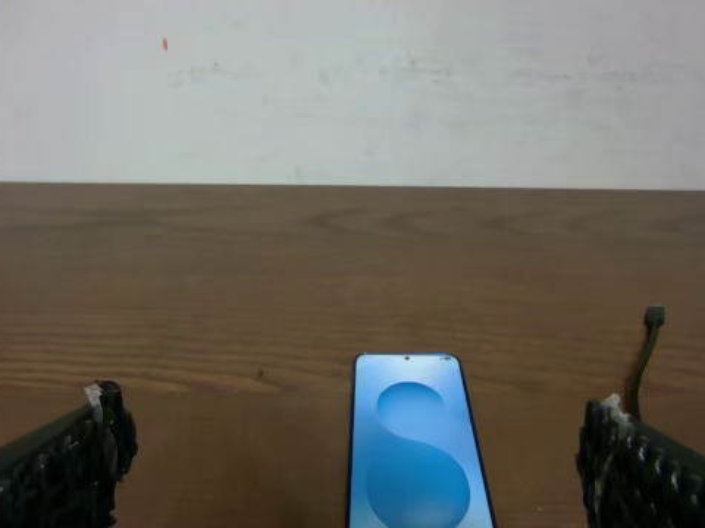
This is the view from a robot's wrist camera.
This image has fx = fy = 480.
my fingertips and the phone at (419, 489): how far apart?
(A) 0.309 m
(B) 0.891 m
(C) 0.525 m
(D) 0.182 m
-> (D) 0.182 m
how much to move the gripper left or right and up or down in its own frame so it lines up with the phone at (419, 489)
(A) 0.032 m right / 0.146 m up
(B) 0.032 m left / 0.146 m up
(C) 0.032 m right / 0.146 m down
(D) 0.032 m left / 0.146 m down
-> (C) 0.032 m right / 0.146 m down
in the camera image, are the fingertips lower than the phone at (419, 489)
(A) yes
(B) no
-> (B) no
